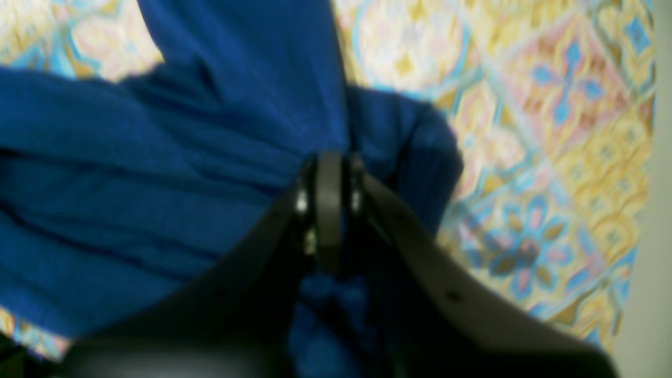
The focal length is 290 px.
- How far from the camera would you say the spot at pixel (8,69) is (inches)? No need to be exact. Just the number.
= 7
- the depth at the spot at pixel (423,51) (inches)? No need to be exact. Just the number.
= 8
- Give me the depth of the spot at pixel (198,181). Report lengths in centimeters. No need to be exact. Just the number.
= 18
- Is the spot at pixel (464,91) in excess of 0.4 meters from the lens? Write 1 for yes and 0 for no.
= 0
